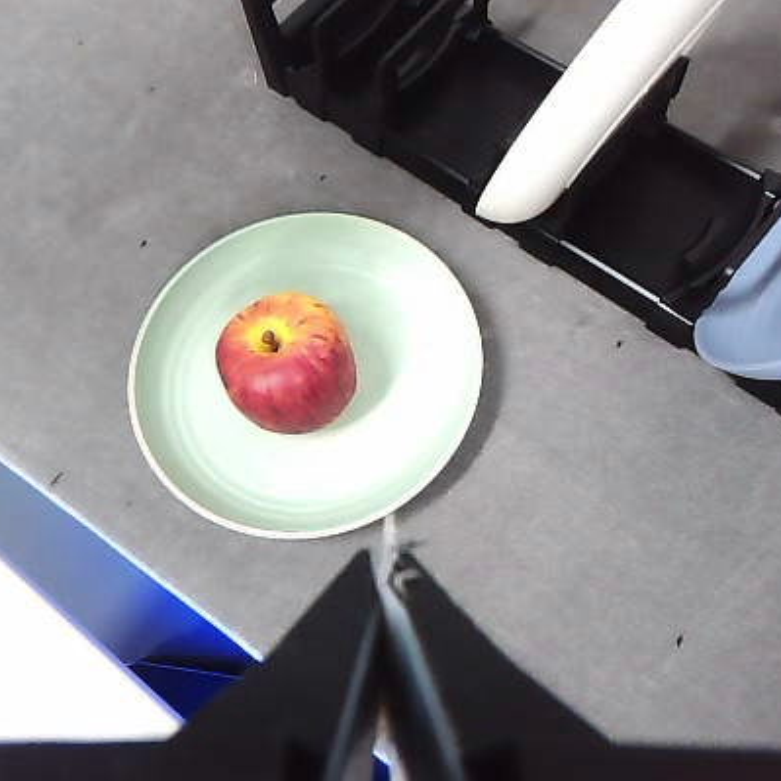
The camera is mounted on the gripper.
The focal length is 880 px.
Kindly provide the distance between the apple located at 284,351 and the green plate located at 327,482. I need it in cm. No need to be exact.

~8 cm

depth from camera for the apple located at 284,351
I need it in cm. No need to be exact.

Approximately 45 cm.

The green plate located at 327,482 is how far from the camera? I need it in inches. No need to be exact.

Roughly 19 in.

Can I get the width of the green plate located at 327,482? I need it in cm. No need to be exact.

Looks like 20 cm.

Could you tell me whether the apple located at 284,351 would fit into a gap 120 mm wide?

yes

